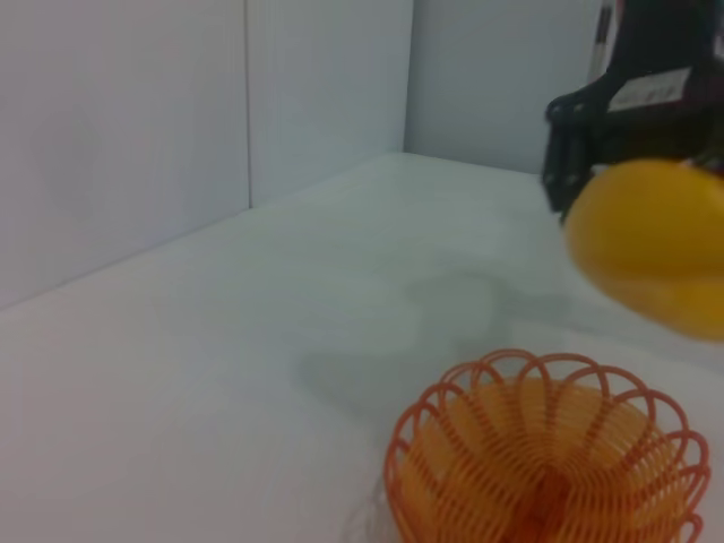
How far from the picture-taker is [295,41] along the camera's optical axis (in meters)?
0.70

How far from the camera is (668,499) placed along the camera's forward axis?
29.4 centimetres

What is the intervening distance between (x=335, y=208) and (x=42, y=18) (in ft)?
1.13

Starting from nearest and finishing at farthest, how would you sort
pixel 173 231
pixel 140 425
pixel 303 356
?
pixel 140 425
pixel 303 356
pixel 173 231

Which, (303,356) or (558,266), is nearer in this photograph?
(303,356)

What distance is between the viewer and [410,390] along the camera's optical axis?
417 mm

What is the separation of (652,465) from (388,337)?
0.660 ft

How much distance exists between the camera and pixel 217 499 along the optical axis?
327mm

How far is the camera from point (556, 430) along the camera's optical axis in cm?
34.8

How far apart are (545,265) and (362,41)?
1.230ft

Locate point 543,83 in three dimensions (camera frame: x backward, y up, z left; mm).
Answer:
(-879, 243, -239)

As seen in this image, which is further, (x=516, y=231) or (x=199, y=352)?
(x=516, y=231)

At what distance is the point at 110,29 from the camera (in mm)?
505

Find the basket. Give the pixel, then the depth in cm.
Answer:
(549, 464), 33.2 cm

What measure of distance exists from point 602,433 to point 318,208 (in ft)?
1.46

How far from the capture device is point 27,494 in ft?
1.06

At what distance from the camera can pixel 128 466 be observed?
346mm

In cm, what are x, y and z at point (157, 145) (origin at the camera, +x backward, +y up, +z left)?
(-57.4, 10.8, 16.3)
